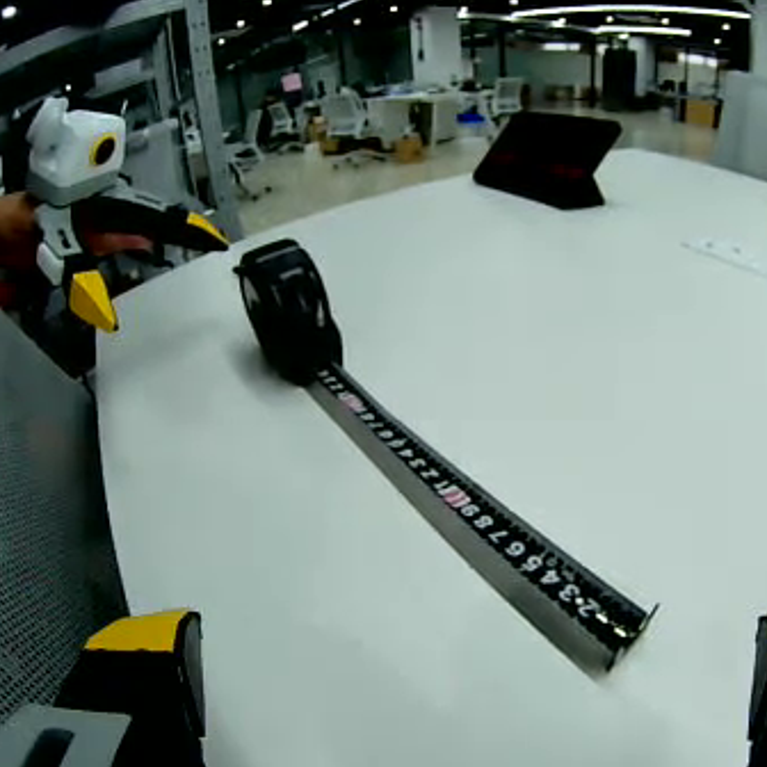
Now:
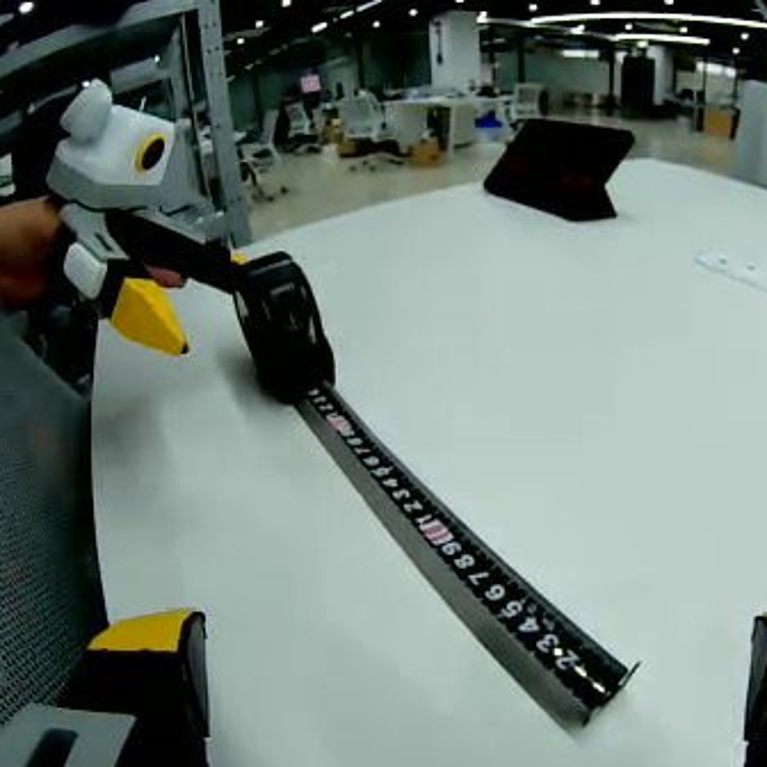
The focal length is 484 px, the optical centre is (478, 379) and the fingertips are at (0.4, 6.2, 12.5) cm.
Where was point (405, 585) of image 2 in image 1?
[425, 548]
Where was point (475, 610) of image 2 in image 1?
[497, 566]
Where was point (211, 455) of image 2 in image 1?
[222, 436]
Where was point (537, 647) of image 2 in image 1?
[559, 596]
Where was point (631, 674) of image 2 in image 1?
[650, 618]
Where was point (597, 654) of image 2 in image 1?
[616, 601]
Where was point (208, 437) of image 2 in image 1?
[219, 419]
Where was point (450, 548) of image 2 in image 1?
[469, 510]
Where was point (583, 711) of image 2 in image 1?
[606, 655]
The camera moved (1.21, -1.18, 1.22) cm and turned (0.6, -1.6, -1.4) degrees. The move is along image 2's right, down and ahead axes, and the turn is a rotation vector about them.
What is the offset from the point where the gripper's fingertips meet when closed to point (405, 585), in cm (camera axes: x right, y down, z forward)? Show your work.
In image 1: (425, 548)
Lens distortion: too large to triangulate
Depth ≈ 19.5 cm
Right of the camera ≈ -3.2 cm
Down from the camera ≈ 8.9 cm
Offset = (right, down, depth) − fingertips = (-3.2, 8.9, 19.5) − (0.4, 6.2, 12.5) = (-3.6, 2.7, 7.0) cm
Between the fingers? no
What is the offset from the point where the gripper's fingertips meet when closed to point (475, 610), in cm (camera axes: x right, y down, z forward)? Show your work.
In image 1: (497, 566)
Lens distortion: too large to triangulate
Depth ≈ 17.6 cm
Right of the camera ≈ -0.1 cm
Down from the camera ≈ 9.1 cm
Offset = (right, down, depth) − fingertips = (-0.1, 9.1, 17.6) − (0.4, 6.2, 12.5) = (-0.5, 2.9, 5.1) cm
Between the fingers? no
